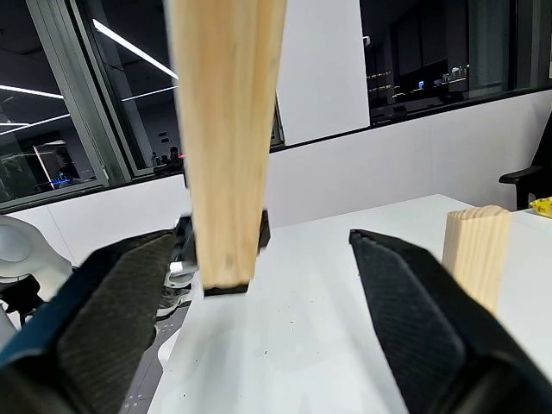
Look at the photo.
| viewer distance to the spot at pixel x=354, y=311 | 45.5 centimeters. |
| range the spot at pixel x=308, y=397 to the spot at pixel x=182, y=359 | 22.2 centimeters. |
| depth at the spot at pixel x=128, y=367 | 7.0 centimeters. |
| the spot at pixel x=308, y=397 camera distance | 33.4 centimeters. |
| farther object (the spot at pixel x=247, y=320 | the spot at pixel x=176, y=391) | The spot at pixel x=247, y=320. |
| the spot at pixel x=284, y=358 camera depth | 39.8 centimeters. |
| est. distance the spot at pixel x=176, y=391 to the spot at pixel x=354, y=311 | 30.8 centimeters. |
